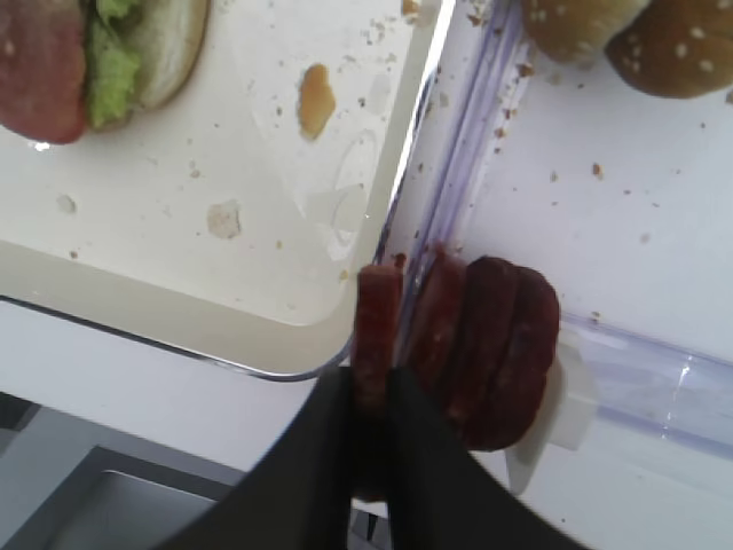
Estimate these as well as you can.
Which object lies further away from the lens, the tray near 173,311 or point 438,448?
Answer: tray near 173,311
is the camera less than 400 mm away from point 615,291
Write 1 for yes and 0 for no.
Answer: 1
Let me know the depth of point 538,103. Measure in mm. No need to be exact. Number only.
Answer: 178
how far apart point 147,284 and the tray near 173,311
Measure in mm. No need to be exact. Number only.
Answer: 17
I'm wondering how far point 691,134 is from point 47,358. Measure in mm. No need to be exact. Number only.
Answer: 249
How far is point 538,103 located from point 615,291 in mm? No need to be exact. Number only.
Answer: 68
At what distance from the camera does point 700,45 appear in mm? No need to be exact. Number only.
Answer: 110
